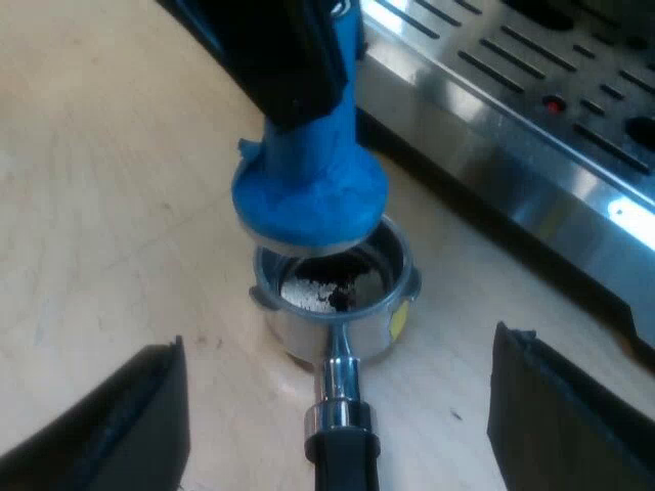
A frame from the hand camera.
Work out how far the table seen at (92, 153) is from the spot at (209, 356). Roughly 0.133 m
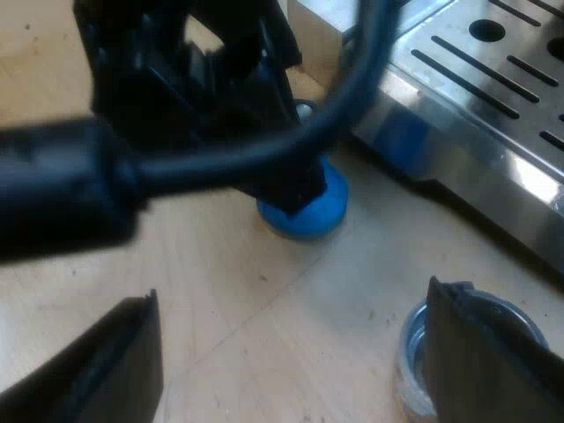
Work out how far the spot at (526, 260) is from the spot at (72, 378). Roughly 0.253 m
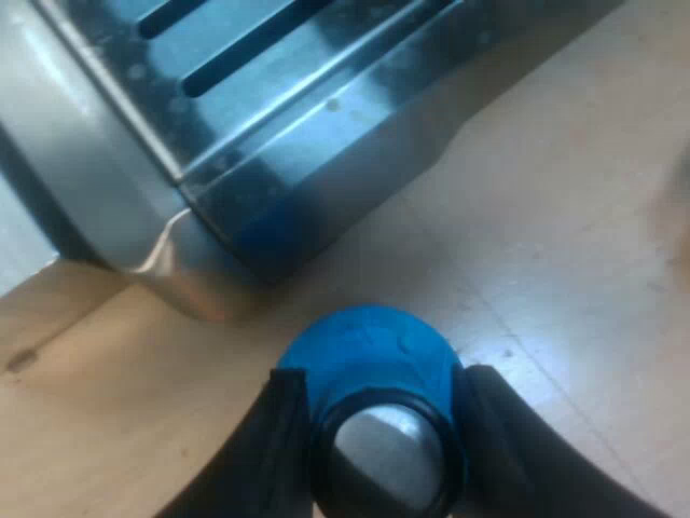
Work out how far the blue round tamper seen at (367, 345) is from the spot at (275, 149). Roughly 0.046 m
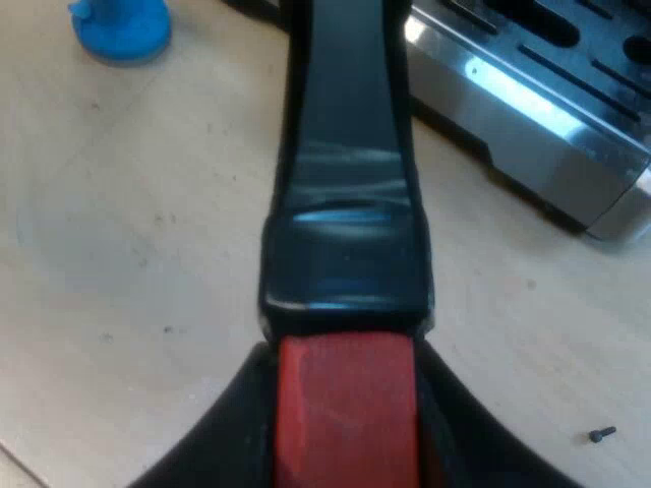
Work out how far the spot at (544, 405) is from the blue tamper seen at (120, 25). Roughly 0.295 m
